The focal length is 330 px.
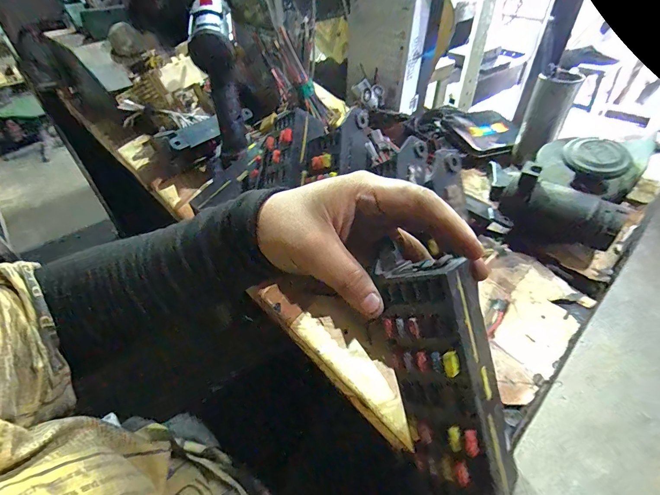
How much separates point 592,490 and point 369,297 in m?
1.173

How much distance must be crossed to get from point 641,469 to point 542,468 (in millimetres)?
272

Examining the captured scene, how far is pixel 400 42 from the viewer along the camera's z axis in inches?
21.74

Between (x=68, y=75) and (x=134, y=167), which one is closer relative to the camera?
(x=134, y=167)

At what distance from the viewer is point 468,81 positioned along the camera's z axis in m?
1.432

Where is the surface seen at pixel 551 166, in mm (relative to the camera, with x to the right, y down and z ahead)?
(261, -95, 393)

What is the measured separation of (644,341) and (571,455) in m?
0.559

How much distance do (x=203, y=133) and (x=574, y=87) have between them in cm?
50.2

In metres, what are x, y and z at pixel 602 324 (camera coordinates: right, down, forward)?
(0.988, 0.279, 1.207)

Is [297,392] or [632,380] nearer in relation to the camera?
[297,392]

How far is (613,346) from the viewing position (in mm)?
1172

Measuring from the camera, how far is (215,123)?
1.620ft

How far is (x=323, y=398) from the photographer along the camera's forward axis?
1.663ft

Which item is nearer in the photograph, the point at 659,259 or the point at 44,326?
the point at 44,326

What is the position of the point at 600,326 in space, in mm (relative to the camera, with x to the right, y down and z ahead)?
(977, 284, 1203)

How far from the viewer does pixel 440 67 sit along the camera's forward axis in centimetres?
111.9

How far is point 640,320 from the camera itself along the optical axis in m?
1.241

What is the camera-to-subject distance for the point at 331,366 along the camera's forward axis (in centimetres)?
29.3

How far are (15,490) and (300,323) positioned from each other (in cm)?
20.8

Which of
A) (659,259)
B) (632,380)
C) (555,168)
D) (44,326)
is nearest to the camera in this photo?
(44,326)

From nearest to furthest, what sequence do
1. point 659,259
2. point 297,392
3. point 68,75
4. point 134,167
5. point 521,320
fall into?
point 521,320 < point 297,392 < point 134,167 < point 68,75 < point 659,259

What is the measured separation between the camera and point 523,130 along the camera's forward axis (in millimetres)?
472

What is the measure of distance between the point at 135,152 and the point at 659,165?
1.191m
